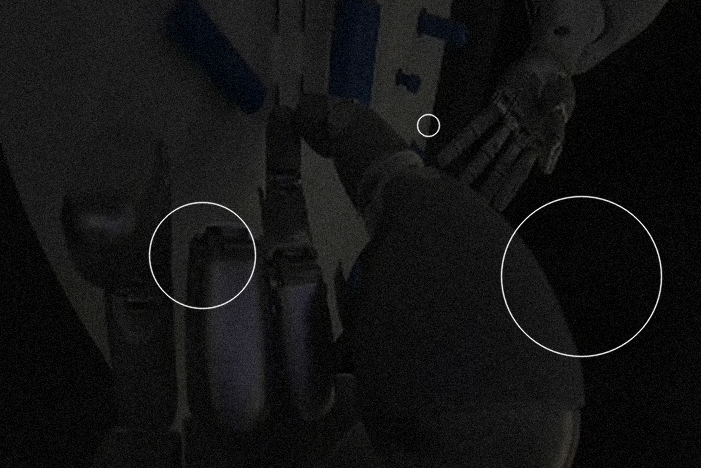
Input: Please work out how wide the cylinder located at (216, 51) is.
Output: About 1.5 cm
